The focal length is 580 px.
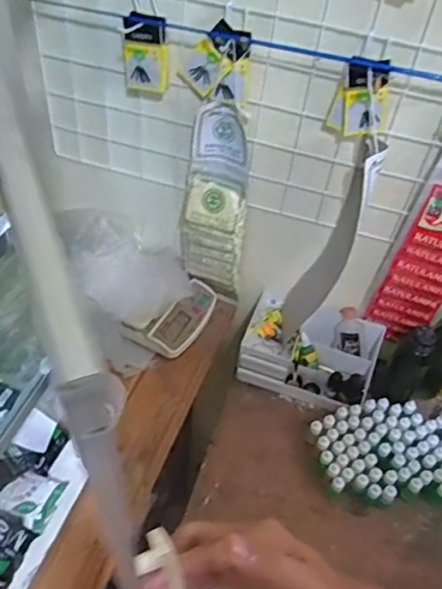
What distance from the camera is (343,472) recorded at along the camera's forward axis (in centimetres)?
88.7

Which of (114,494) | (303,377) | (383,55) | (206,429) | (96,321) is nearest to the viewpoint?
(383,55)

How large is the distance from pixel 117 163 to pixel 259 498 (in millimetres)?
576

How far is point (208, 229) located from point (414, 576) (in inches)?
23.72

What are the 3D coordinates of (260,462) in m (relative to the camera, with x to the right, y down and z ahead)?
(0.064, 0.274, 0.927)

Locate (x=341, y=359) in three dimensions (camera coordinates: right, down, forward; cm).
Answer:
(21.4, 12.0, 103.6)

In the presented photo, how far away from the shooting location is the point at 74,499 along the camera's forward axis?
80.1 centimetres

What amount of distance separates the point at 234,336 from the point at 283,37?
1.670 feet

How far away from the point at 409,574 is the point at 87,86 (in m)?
0.853

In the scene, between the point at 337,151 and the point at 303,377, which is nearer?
the point at 337,151

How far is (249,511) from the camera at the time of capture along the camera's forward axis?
2.902 ft

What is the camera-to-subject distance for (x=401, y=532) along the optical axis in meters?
0.879

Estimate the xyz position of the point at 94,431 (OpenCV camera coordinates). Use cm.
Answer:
(-18.8, 20.6, 84.9)

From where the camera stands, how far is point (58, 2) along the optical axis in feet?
2.520

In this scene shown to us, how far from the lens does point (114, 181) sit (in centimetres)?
96.4

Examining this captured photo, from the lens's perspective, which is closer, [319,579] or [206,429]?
[319,579]

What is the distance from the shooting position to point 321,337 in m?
1.039

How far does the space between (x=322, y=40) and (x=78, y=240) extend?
19.86 inches

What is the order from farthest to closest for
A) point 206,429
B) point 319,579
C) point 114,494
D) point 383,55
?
point 206,429 → point 114,494 → point 383,55 → point 319,579

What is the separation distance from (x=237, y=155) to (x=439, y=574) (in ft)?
2.238

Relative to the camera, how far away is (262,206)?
909 millimetres

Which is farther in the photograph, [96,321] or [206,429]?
[206,429]

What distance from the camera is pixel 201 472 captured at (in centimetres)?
90.9
